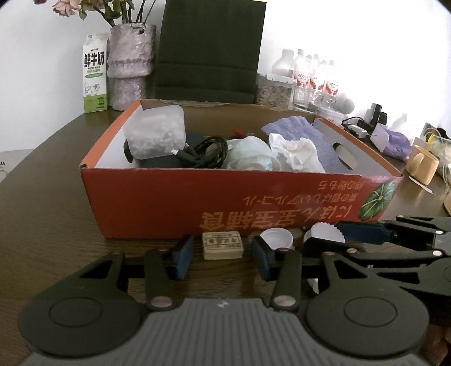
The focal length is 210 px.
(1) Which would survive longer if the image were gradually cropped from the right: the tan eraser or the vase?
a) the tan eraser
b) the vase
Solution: b) the vase
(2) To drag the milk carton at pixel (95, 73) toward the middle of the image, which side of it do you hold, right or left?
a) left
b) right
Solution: b) right
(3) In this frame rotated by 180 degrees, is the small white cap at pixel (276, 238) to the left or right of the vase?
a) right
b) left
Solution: b) left
